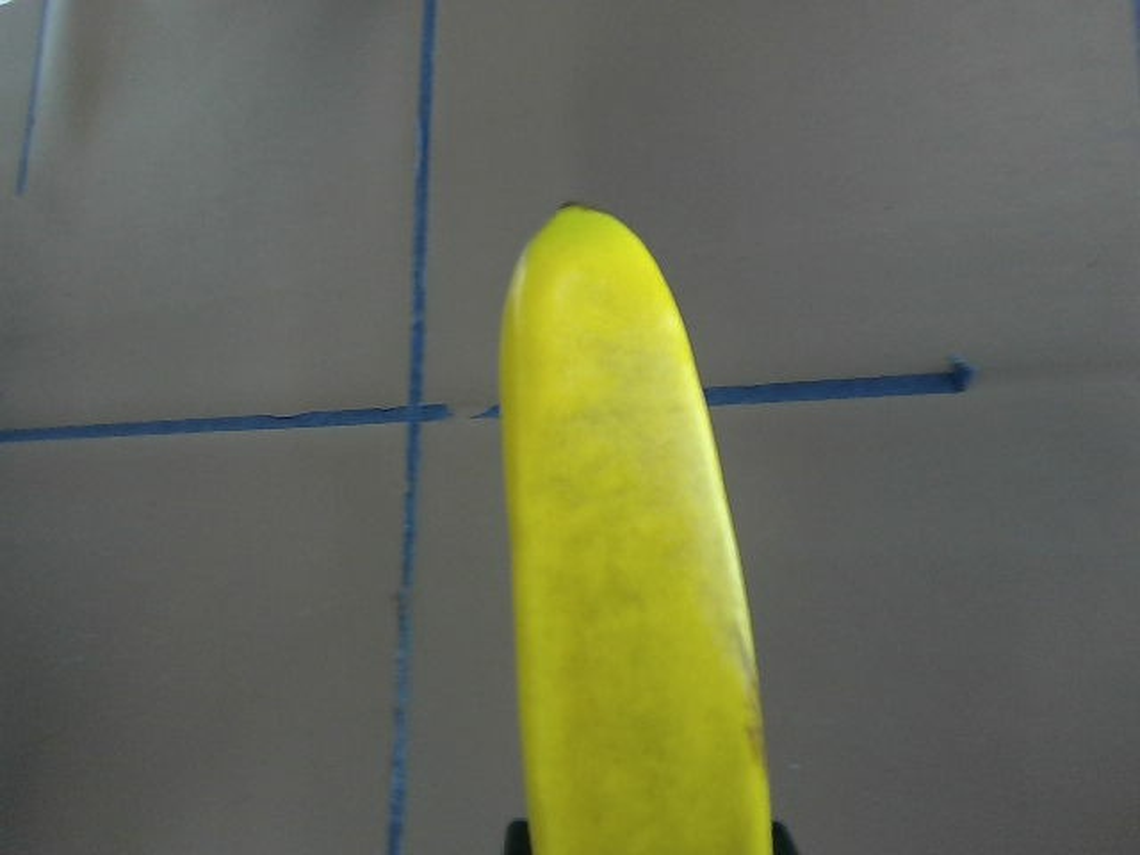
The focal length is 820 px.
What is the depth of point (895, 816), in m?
0.369
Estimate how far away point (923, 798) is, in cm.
36.6
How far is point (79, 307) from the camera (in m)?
0.637
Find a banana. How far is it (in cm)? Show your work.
Position in the image: (638, 693)
Edges: (512, 542), (731, 525)
Span in the image = √((731 - 512)² + (542 - 525)²) = 220 px
True span ≈ 3.4 cm
Distance from the camera = focal length · true span / span in the image = 820 · 3.4 / 220 = 12.7 cm
